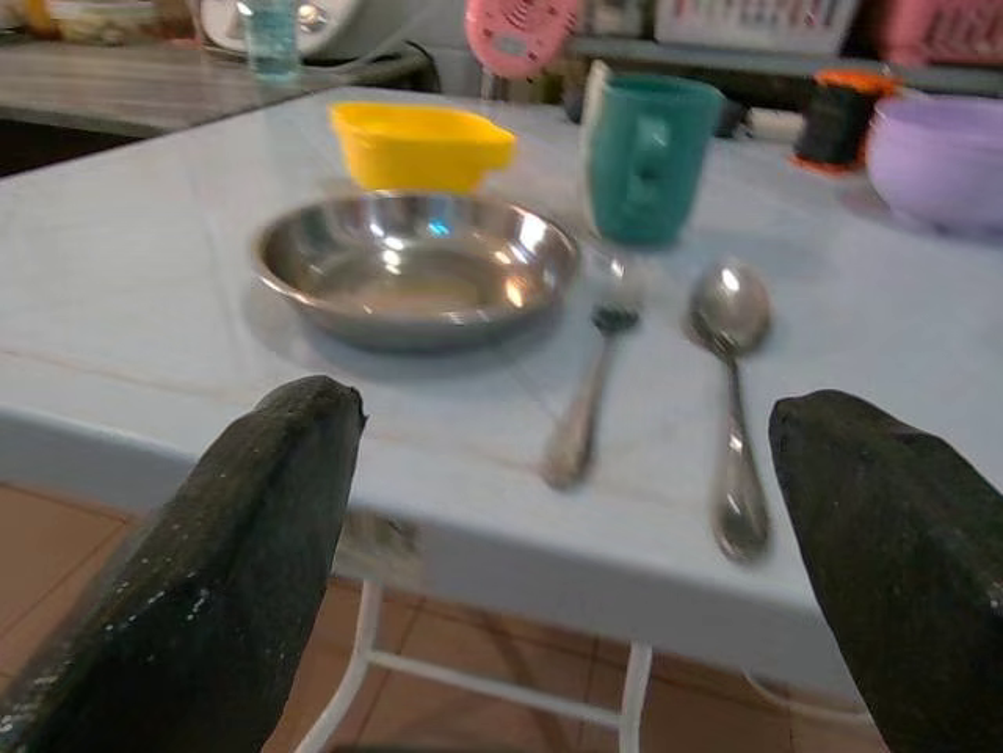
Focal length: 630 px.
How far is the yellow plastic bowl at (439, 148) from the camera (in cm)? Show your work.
True size ≈ 11.4 cm
Edge pixels: (340, 144), (513, 151)
Size in the image = √((513 − 340)² + (151 − 144)²) = 173 px
Depth = focal length × true size ÷ size in the image = 630 × 11.4 ÷ 173 = 41.5 cm
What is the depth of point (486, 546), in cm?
20.0
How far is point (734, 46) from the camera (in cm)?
76.5
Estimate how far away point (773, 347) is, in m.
0.312
